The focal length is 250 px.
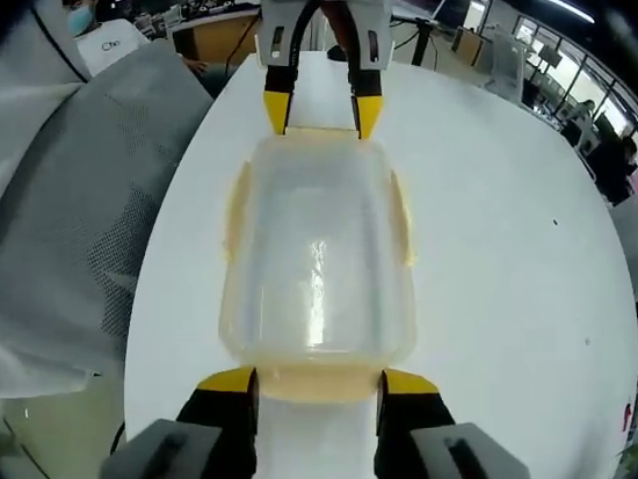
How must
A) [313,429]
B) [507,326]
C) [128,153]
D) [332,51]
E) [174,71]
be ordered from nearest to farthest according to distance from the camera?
[313,429] < [507,326] < [128,153] < [174,71] < [332,51]

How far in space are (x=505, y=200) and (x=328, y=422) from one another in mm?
356

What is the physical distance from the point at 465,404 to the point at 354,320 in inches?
5.56

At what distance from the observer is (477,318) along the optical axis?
0.197 m

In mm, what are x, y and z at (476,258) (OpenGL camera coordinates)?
(173, -19, -229)

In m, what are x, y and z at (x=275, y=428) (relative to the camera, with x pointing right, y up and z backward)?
(-0.033, -0.147, -0.146)

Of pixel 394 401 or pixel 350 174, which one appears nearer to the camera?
pixel 394 401

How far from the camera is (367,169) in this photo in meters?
0.261

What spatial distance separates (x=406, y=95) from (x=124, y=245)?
51.0 centimetres

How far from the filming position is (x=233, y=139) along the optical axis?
0.293 metres

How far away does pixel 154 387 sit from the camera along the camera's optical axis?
0.148 meters

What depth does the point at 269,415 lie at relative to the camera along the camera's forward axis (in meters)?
0.151

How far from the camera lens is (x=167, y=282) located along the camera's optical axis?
0.644 ft

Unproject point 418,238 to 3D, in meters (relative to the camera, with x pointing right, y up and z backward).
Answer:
(0.101, 0.002, -0.235)

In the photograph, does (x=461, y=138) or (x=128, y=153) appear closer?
(x=128, y=153)

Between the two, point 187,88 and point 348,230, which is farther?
point 187,88

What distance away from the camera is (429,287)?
21.1cm

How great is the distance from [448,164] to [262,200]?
0.254 metres

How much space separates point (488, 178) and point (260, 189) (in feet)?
1.064

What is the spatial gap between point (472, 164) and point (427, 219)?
0.161 meters

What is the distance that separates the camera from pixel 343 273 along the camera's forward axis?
0.657ft

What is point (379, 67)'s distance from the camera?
0.153 m

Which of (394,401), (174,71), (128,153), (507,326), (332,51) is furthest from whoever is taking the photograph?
(332,51)
